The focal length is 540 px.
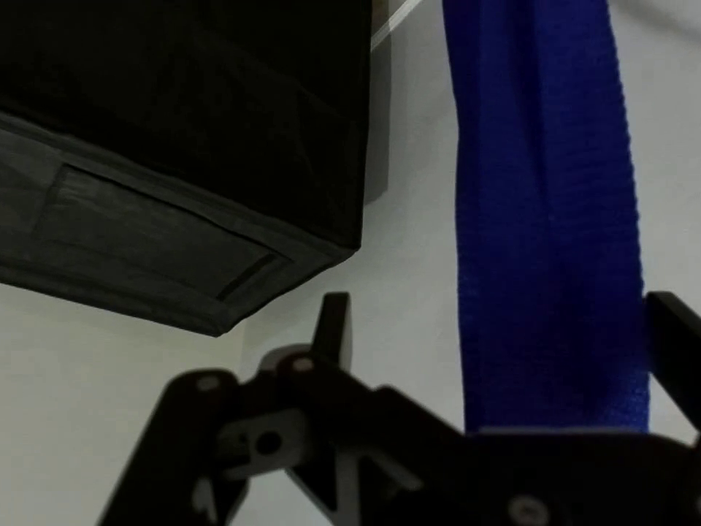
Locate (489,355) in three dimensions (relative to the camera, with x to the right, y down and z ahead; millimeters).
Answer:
(41, 27, 155)

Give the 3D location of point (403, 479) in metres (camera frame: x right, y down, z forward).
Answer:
(0.008, 0.033, 0.080)

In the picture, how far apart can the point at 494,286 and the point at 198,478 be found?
104 mm

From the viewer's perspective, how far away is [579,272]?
151 mm

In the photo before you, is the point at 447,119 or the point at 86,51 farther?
the point at 447,119

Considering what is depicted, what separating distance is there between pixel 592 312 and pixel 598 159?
47 mm

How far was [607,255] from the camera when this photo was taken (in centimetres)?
14.9

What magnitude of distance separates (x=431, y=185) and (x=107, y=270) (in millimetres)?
586

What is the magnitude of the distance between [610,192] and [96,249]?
3.055ft

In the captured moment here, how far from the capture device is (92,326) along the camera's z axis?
1.181 meters

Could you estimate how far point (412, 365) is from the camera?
796 millimetres

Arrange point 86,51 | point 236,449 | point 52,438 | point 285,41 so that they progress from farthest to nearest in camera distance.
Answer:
point 52,438, point 285,41, point 86,51, point 236,449

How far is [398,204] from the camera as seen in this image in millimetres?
968

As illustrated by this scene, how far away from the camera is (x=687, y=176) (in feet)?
1.716

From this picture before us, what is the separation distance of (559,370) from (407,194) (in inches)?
32.35

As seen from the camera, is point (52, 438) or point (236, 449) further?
point (52, 438)

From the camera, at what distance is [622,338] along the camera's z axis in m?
0.142

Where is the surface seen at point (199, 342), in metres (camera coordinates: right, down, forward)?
(-0.350, 0.186, 1.294)

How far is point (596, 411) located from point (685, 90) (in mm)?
559

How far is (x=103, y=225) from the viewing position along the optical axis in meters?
0.874

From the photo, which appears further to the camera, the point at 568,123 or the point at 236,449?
the point at 568,123

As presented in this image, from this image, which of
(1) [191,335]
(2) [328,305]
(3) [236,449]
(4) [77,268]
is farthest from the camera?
(1) [191,335]

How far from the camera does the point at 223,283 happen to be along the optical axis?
1.005 metres
